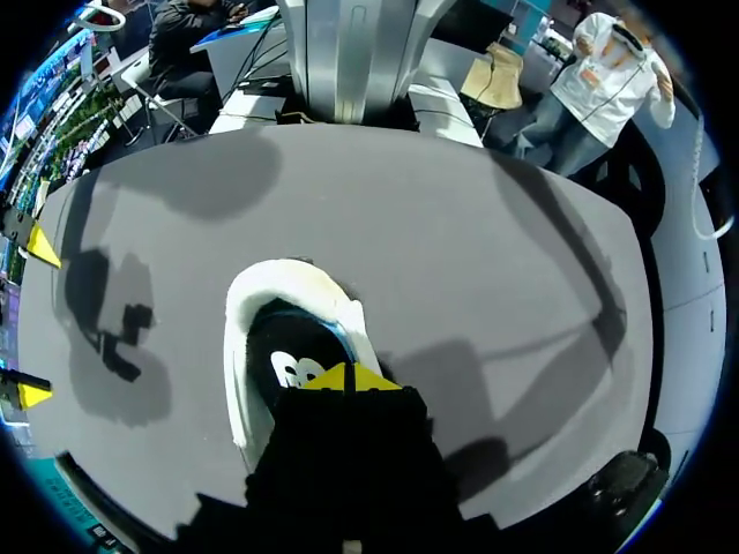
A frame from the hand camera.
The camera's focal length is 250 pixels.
Say the depth of point (297,179). 24.0 centimeters
What's the depth to the black insole at (291,347)? 11.6 centimeters
Estimate the distance from the camera to the white sneaker at (245,335). 11.3 centimeters
Measure the black insole at (291,347) to the white sneaker at (245,335), straight line. 2.5 centimeters
Based on this photo, what's the distance between point (344,137) and point (379,82)? 35.9 centimeters
Guess how far point (297,163) is from the lens. 24.7 centimeters
Which one is more in the foreground, point (344,137) or point (238,301)? Point (238,301)
